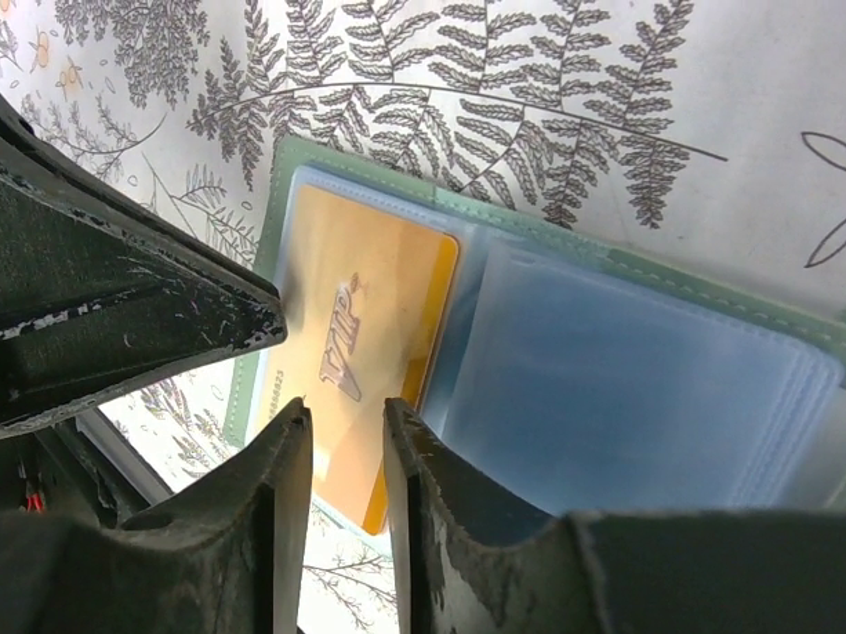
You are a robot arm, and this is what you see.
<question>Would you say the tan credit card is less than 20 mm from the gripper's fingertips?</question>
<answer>no</answer>
